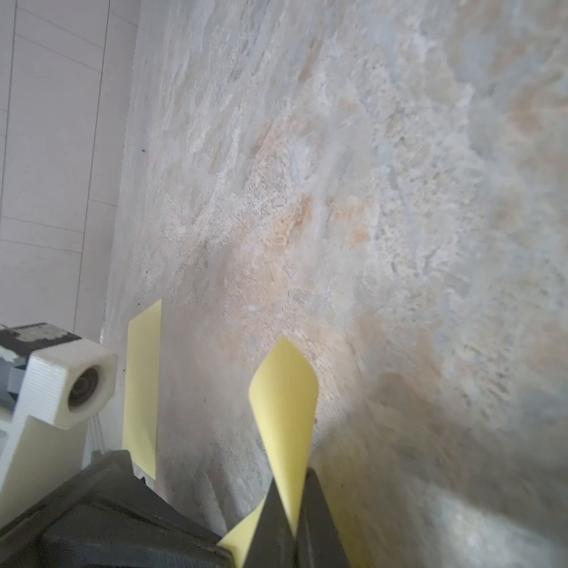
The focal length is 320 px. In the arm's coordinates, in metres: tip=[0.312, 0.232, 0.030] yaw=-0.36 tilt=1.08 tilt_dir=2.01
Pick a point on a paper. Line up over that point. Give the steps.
Paper: at (144, 330)
Going straight down, the gripper lands at: (340, 471)
Gap right in the image ≈ -0.285 m
Gap up in the image ≈ 0.069 m
Image right, in the arm's axes = (cos(yaw), sin(yaw)) = (cos(-0.36), sin(-0.36)) = (0.936, -0.352)
Image up, in the arm's axes = (-sin(yaw), cos(yaw)) = (0.352, 0.936)
Move = gap right · image right + gap up · image up = -0.285 · (0.936, -0.352) + 0.069 · (0.352, 0.936) = (-0.242, 0.165) m
New position = tip + move = (0.312, 0.232) + (-0.242, 0.165) = (0.070, 0.397) m
Length of the move = √((-0.242)² + 0.165²) = 0.293 m
Lined up to begin with (within 0.02 m)? 0.293 ≥ 0.02, so no
